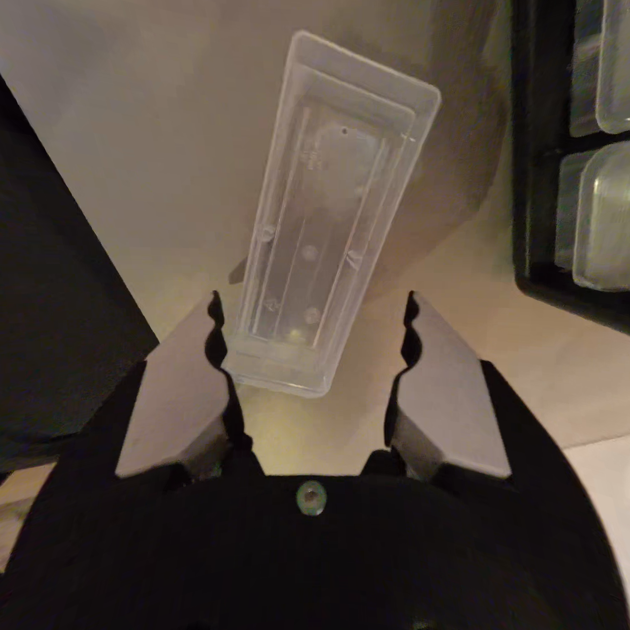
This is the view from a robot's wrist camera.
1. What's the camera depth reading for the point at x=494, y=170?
about 14.2 cm
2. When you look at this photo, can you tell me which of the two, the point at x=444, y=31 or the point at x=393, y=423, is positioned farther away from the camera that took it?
the point at x=444, y=31
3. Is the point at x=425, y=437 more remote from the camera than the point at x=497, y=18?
no
